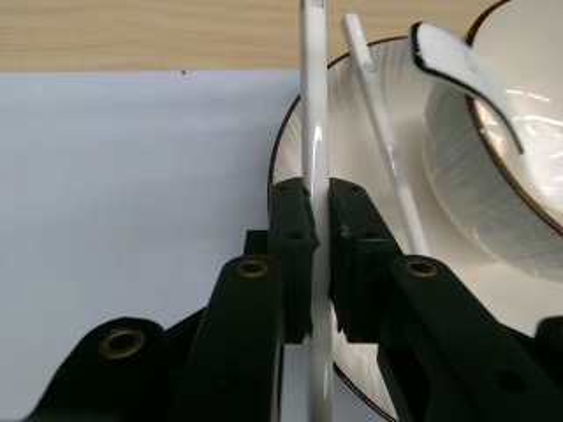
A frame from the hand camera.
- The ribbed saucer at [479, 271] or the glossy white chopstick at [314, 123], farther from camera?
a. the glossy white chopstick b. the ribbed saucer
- b
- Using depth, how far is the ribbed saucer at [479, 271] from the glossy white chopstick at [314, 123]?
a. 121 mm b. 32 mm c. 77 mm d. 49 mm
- a
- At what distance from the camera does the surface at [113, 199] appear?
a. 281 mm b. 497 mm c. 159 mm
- c
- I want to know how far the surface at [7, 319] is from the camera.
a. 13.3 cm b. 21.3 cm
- a
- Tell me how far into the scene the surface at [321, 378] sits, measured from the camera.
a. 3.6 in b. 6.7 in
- a
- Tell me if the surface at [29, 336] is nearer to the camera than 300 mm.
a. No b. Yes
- b
